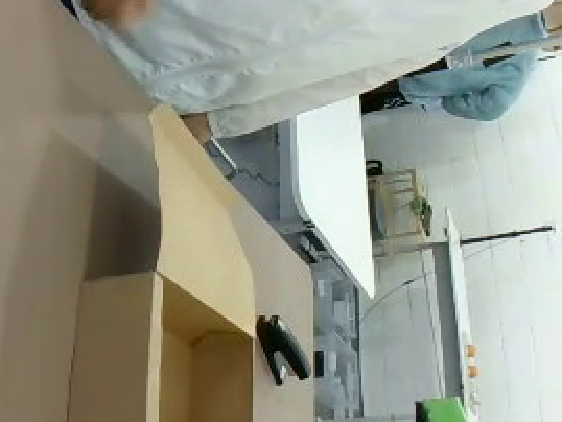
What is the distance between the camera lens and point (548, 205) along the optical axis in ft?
14.90

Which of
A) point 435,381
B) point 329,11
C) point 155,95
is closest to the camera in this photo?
point 329,11

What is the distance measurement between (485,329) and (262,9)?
12.907 ft

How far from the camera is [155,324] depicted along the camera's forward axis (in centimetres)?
66.0

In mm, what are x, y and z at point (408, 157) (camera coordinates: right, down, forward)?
(861, -357, 5027)

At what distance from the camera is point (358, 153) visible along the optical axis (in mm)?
1927

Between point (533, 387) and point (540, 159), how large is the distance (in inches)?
56.59

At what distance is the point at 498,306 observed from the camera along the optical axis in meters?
4.45

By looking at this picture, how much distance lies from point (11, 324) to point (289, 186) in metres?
0.88

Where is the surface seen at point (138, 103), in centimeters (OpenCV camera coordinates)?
(-16.6, -12.7, 87.1)

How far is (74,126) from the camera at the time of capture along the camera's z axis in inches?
29.05

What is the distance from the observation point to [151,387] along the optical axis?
0.64m

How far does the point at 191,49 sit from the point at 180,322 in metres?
0.33

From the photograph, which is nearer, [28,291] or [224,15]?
[28,291]

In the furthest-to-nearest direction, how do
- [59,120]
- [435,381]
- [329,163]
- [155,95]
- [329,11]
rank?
[435,381] > [329,163] > [155,95] > [329,11] > [59,120]

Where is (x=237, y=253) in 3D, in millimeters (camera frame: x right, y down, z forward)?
(-52, 51, 901)

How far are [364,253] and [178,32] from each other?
106.2 cm

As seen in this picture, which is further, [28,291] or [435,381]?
[435,381]

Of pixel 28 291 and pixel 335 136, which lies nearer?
pixel 28 291

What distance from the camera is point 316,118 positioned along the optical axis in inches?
63.61

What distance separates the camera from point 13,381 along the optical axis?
0.59 m

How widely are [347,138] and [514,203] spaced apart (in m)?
3.08

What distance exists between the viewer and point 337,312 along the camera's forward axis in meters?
4.40
